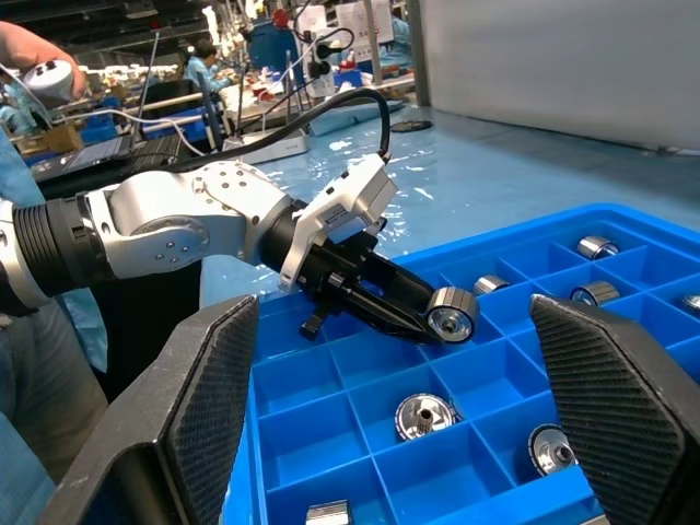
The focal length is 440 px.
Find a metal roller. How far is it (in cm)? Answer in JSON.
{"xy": [453, 306], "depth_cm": 27.2}
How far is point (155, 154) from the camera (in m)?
0.910
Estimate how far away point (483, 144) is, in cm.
85.8
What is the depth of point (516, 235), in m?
0.374
